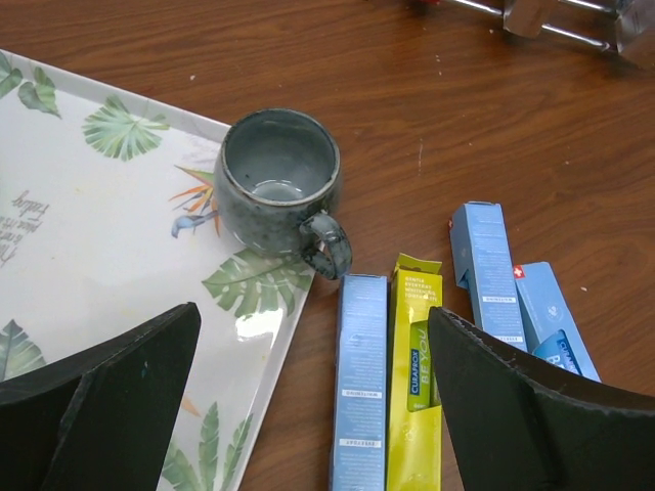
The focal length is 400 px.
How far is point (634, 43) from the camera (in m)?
0.434
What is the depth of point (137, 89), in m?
0.385
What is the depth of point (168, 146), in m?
0.357
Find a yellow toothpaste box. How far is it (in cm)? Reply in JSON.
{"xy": [415, 406], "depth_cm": 27.2}
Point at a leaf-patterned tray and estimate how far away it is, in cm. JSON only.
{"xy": [115, 237], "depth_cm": 31.8}
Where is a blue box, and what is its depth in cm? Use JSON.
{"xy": [478, 235], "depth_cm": 32.5}
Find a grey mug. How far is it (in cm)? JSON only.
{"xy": [278, 181], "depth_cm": 34.8}
